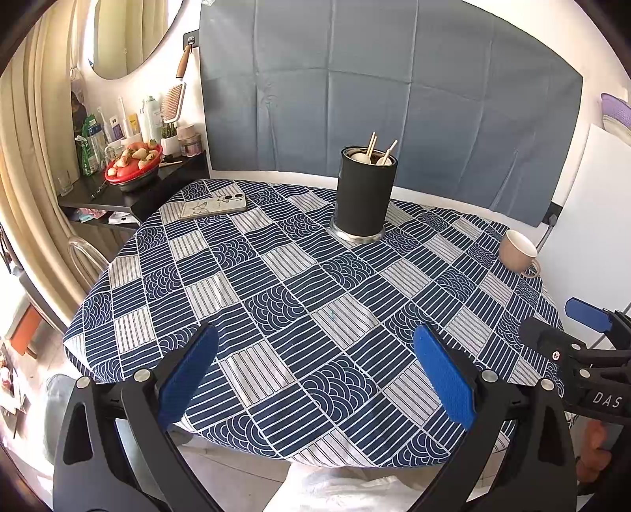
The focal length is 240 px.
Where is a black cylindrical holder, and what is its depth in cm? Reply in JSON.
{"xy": [364, 185], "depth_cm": 39.8}
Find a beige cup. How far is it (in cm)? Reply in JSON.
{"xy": [518, 251], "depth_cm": 38.9}
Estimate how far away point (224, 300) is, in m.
0.348
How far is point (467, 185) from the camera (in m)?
0.591
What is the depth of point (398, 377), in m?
0.274
